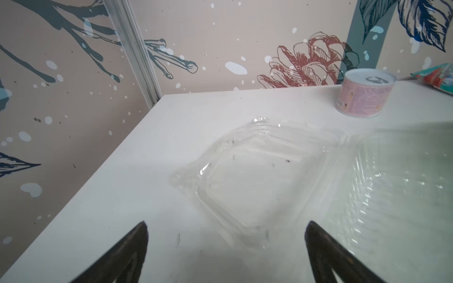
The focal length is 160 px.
How far sideways must you move the gripper to be aligned with the can in centimetres? Count right as positive.
Answer: 24.2
Along the gripper's pointing direction, would the can lie beyond a 14 cm advance?
Answer: yes
